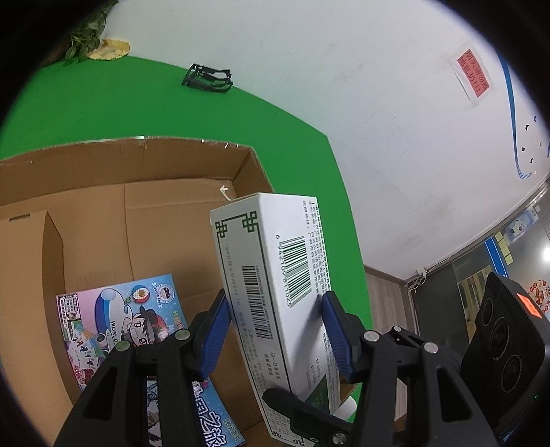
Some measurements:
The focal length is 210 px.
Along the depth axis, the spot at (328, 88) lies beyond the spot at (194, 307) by 375 mm.
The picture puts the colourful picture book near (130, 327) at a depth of 132 mm.
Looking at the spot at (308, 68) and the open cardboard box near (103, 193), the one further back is the spot at (308, 68).
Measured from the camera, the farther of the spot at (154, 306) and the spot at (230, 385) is the spot at (230, 385).
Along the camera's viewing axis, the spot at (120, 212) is 204 mm out.
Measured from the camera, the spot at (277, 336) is 98 mm away.
